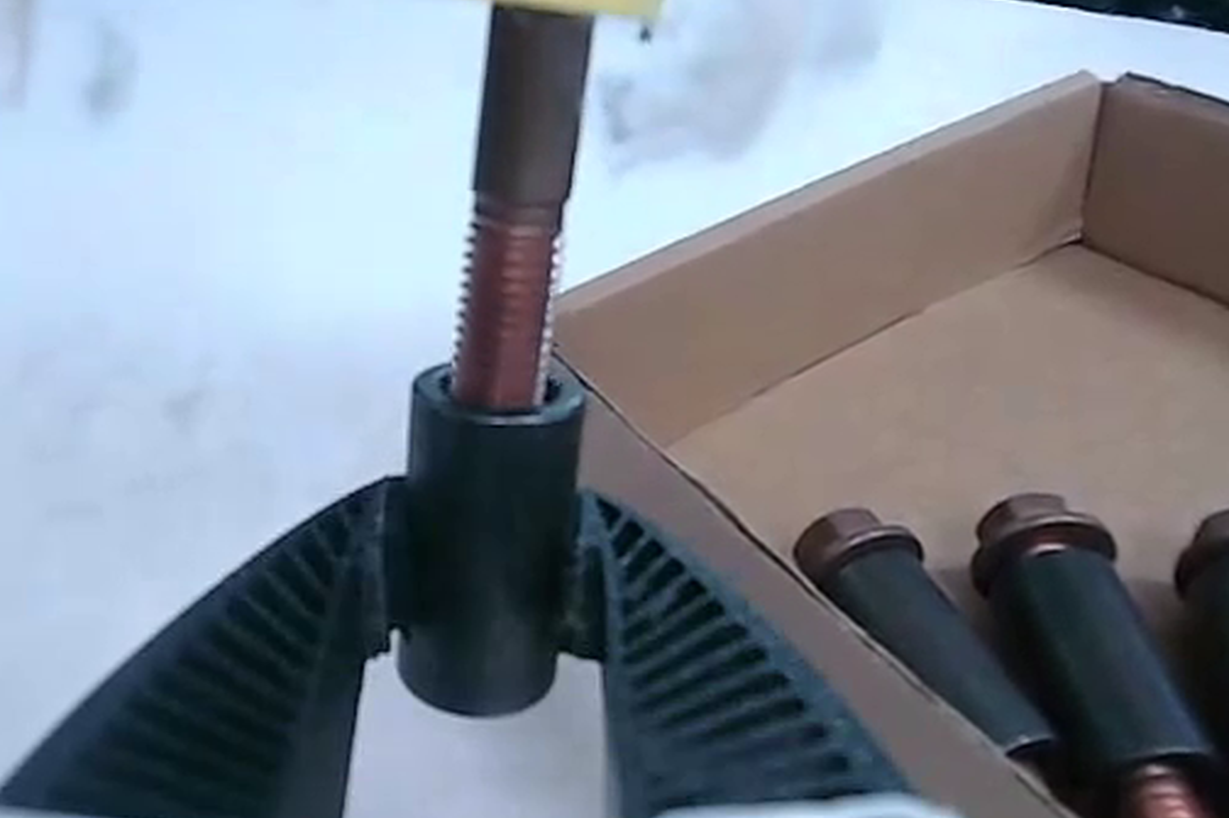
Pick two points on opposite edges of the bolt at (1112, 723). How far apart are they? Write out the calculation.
True size ≈ 1.6 cm
Opposite edges: (1074, 746), (1174, 688)
Size in pixels = √((1174 - 1074)² + (746 - 688)²) = 116 px
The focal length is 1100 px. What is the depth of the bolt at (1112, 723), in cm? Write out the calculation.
Depth = focal length · true size / size in pixels = 1100 · 1.6 / 116 = 15.2 cm
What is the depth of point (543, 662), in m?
0.122
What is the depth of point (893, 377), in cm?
23.5
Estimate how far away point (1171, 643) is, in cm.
17.5
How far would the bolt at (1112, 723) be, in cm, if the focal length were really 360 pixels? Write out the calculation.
Depth = focal length · true size / size in pixels = 360 · 1.6 / 116 = 5.0 cm
